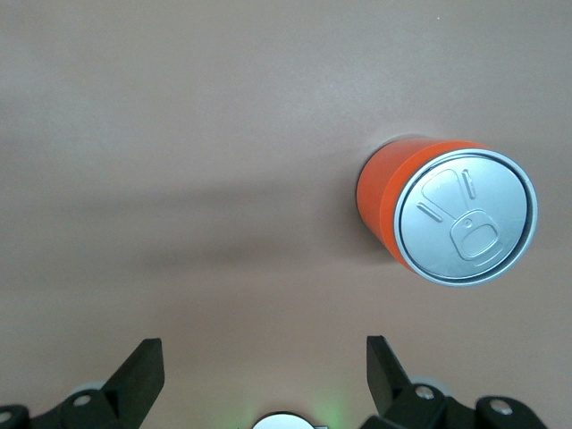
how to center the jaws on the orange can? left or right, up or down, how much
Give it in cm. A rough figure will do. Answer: right by 20 and up by 4
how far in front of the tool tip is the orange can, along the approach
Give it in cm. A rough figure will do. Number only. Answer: 24
